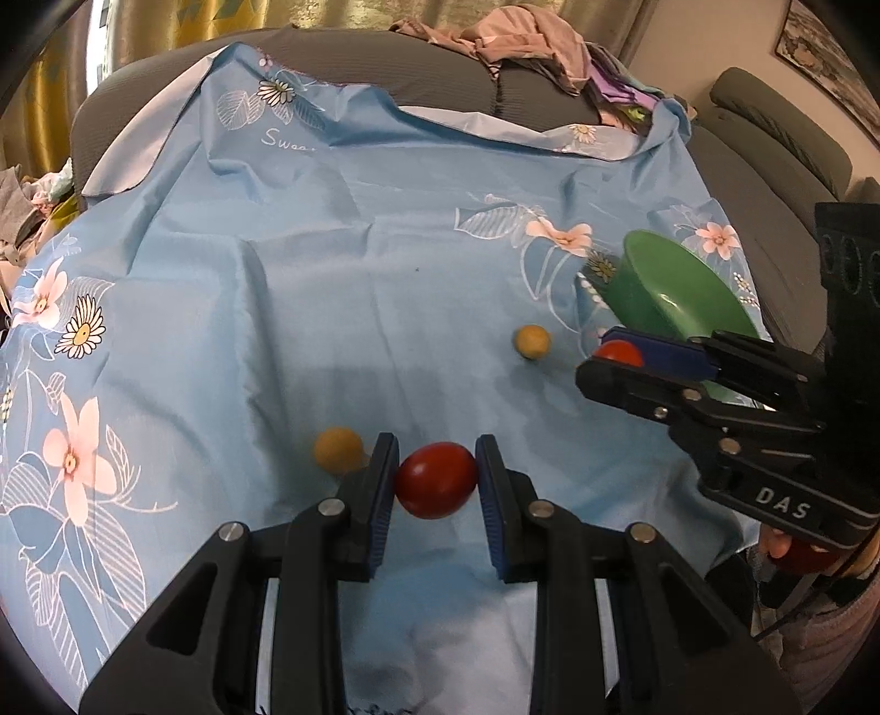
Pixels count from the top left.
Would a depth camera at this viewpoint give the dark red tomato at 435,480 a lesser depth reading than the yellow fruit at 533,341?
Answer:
yes
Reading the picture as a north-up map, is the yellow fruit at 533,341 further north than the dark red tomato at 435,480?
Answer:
yes
